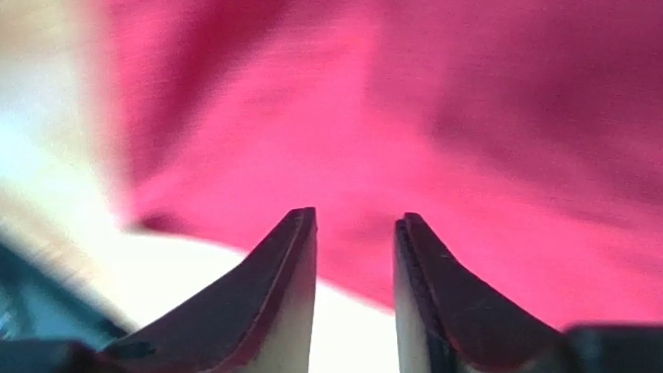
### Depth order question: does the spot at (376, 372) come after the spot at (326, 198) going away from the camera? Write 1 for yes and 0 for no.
1

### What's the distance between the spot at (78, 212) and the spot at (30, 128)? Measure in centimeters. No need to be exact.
5 cm.

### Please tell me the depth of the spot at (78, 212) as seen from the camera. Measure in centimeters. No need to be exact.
33 cm.

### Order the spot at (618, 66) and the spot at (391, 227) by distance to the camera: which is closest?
The spot at (618, 66).

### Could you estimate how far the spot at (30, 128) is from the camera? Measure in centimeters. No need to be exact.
31 cm.

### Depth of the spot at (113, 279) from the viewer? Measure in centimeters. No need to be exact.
35 cm.

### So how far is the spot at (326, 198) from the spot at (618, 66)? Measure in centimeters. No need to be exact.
10 cm.

